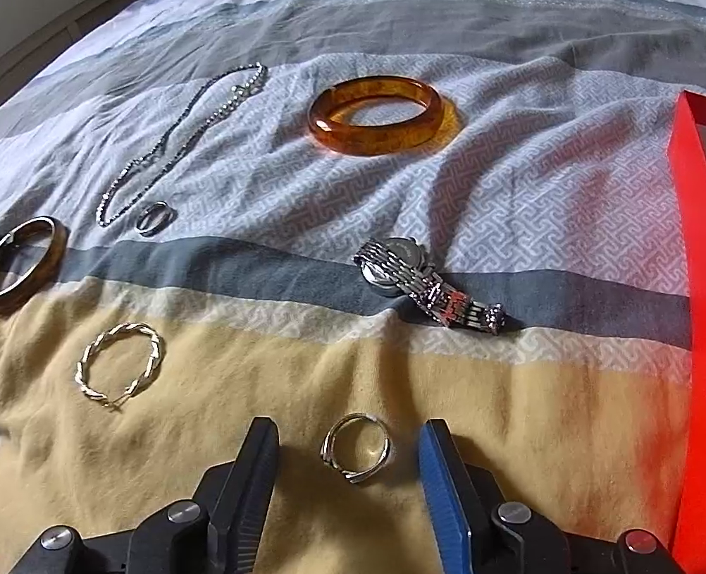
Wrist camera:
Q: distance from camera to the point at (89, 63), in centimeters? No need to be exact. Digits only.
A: 54
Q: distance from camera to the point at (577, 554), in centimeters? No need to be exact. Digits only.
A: 6
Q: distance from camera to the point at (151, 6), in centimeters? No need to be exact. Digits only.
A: 79
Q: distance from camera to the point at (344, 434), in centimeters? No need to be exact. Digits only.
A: 12
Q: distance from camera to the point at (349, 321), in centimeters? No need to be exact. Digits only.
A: 15
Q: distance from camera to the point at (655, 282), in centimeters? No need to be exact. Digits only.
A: 13
